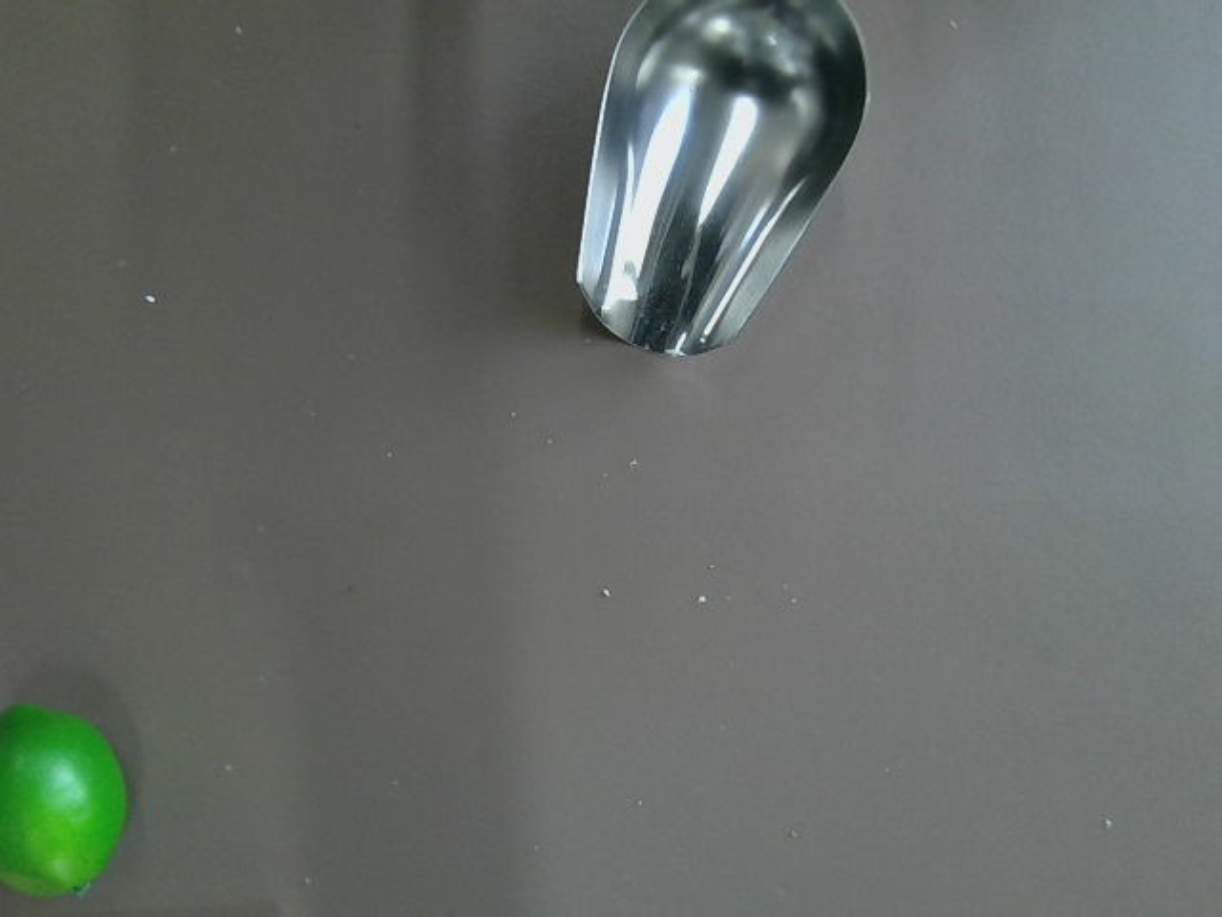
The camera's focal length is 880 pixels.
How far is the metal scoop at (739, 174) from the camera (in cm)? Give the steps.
Physical size ≈ 8.9 cm
Opposite edges: (596, 151), (826, 189)
Size in the image = √((826 - 596)² + (189 - 151)²) = 233 px
Distance = focal length · physical size / size in the image = 880 · 8.9 / 233 = 33.6 cm
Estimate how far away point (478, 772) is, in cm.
36.3
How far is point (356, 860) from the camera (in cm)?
36.3
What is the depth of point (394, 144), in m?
0.369
